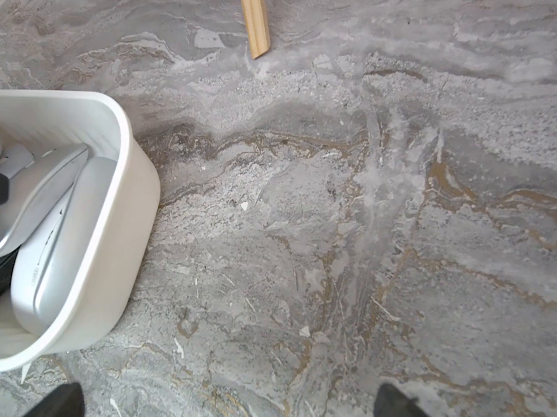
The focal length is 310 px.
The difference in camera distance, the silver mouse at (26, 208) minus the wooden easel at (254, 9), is -5 cm.
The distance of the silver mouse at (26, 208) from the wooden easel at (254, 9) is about 21 cm.
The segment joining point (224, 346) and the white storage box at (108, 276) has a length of 8 cm.
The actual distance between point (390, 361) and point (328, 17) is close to 24 cm.
